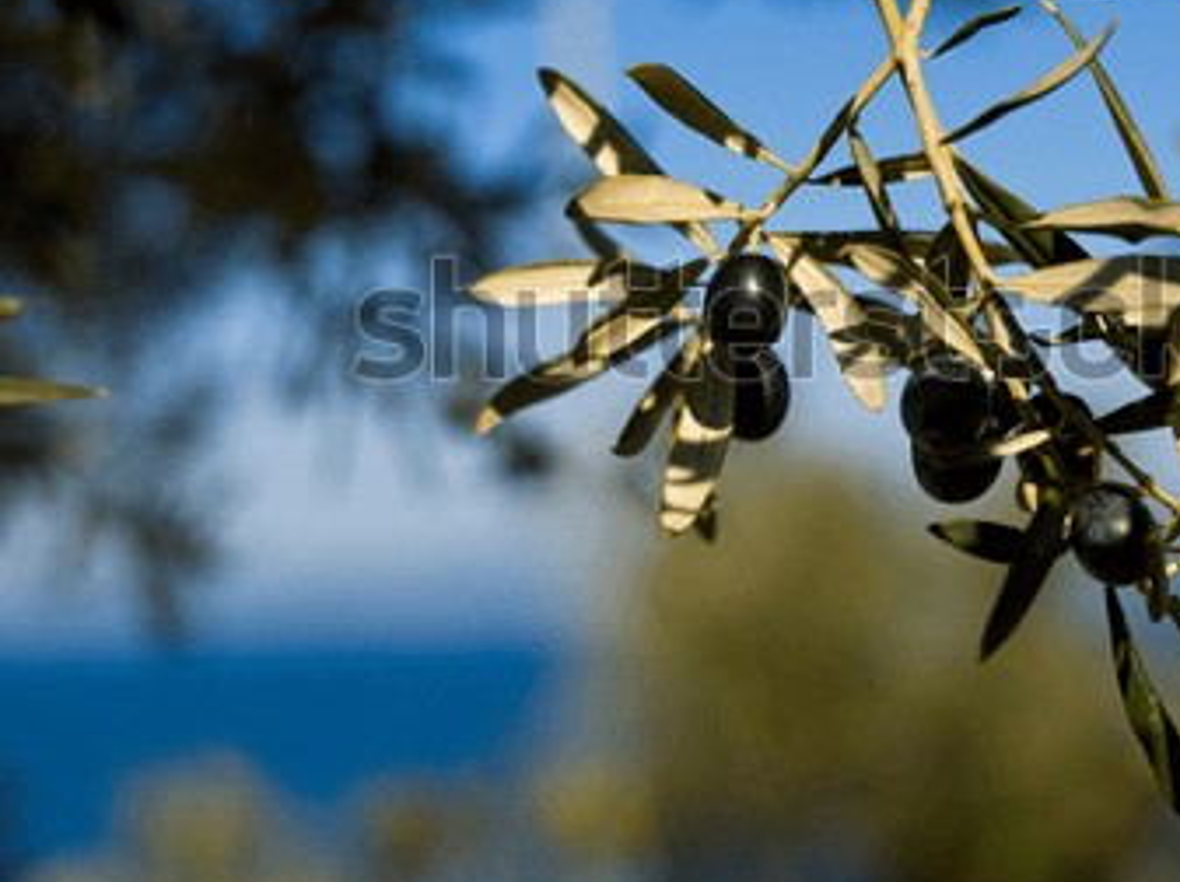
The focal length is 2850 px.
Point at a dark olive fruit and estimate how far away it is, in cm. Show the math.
Pixel: (1111, 533)
Edges: (1097, 488), (1129, 582)
Span in pixels = sqrt((1129 - 1097)**2 + (582 - 488)**2) = 99 px
Actual span ~ 1.7 cm
Distance from the camera = focal length * actual span / span in pixels = 2850 * 1.7 / 99 = 48.9 cm
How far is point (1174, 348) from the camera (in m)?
0.507
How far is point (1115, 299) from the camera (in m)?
0.498
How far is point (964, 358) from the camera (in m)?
0.496
